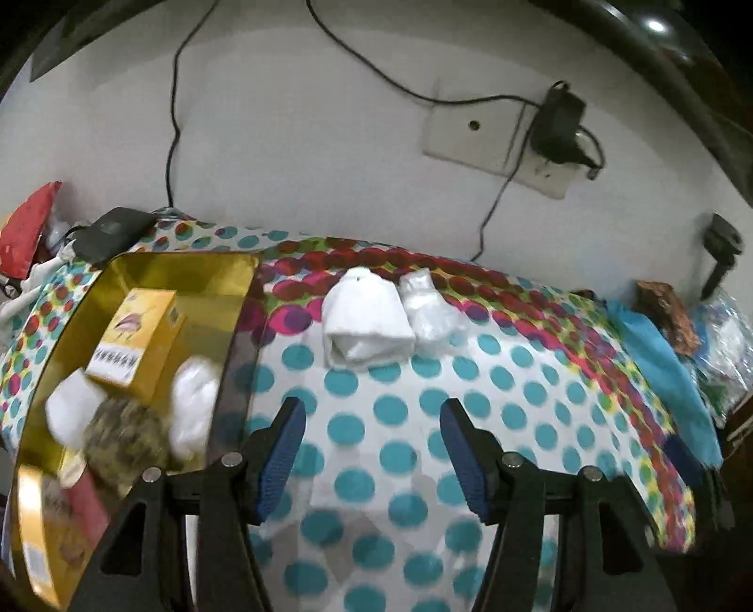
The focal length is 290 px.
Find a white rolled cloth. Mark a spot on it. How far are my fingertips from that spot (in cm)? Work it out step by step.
Where the fingertips would meet: pixel (371, 400), depth ≈ 13.1 cm
White rolled cloth: pixel (365, 320), depth ≈ 18.7 cm
Ahead = object depth - fingertip depth = 18.7 - 13.1 = 5.6 cm
Right of the fingertips ≈ -0.4 cm
Down from the fingertips ≈ -3.8 cm
Distance = √(ahead² + right² + down²) = √(5.6² + (-0.4)² + (-3.8)²) = 6.8 cm
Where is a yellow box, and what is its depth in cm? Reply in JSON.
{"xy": [137, 342], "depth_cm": 15.2}
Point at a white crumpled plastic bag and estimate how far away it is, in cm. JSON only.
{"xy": [431, 309], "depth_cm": 21.7}
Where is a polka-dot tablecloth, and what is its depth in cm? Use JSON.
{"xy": [377, 424], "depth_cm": 18.7}
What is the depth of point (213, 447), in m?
0.111
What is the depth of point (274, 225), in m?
0.320
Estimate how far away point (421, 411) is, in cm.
19.7
